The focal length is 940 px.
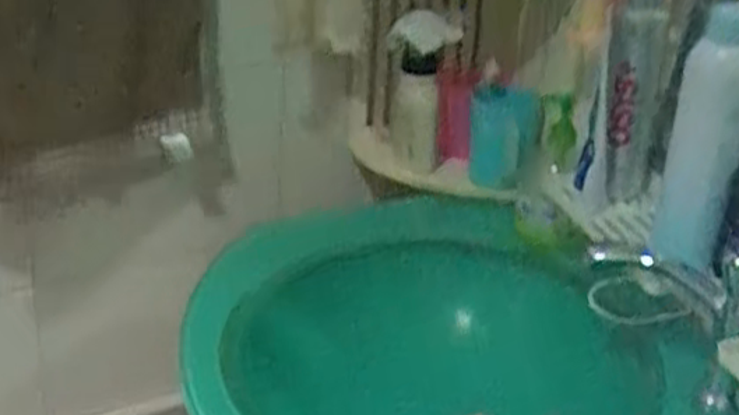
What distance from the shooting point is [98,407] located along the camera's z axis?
1.316 m

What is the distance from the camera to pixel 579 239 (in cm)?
100.2

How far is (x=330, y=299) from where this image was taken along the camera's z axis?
104.3cm

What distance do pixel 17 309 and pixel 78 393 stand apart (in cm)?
21.2

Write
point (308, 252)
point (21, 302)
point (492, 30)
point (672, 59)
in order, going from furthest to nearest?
point (492, 30) > point (21, 302) > point (308, 252) > point (672, 59)

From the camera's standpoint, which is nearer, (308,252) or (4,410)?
(308,252)

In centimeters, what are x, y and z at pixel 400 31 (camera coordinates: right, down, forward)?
(3.5, -20.3, 107.6)

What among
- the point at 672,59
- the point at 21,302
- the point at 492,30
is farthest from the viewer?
the point at 492,30

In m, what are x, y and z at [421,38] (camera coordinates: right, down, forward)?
(0.062, -0.202, 1.119)

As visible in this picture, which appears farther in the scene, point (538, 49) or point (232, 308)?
point (538, 49)

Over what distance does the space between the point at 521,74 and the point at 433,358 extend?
34.5 cm

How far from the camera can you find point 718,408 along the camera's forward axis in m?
0.772

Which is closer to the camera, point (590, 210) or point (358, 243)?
point (590, 210)

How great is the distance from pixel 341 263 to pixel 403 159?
235mm

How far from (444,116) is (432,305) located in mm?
325

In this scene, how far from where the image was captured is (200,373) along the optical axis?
95.5 centimetres

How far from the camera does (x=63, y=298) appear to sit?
114.7 centimetres

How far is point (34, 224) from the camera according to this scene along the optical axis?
3.262 feet

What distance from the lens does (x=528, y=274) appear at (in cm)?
104.4

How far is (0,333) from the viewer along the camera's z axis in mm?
1141

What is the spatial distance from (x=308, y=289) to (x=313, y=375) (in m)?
0.104

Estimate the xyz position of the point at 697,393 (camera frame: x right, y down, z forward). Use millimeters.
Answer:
(280, 159, 814)

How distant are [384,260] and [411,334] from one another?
9.6cm
